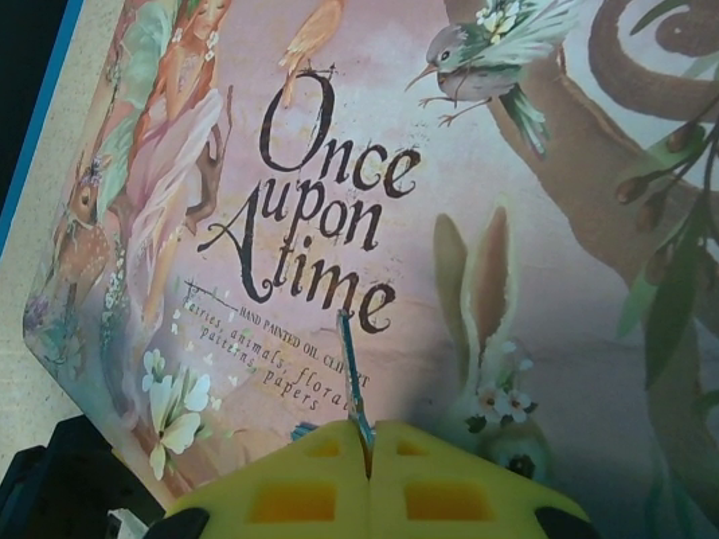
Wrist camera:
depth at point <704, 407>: 72 millimeters
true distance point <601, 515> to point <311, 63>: 113 millimeters
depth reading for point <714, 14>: 77 millimeters
